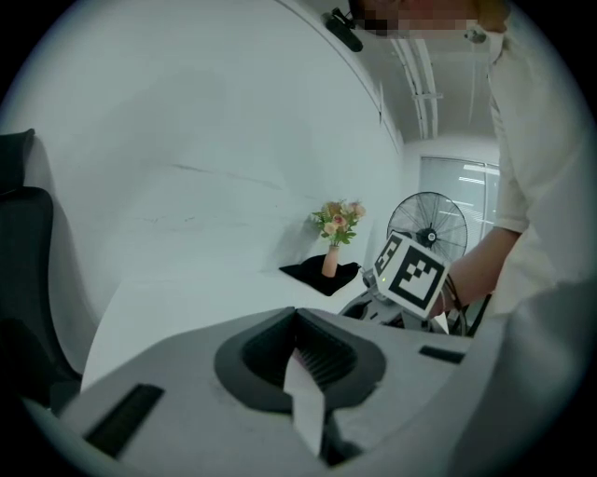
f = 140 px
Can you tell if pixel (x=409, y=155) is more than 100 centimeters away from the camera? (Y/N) Y
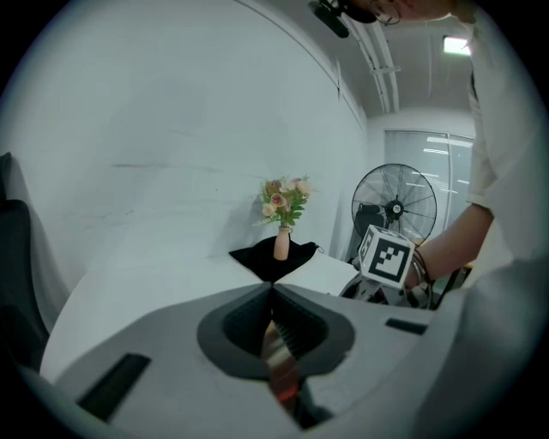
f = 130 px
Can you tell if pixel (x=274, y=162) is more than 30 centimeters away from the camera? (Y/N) Y
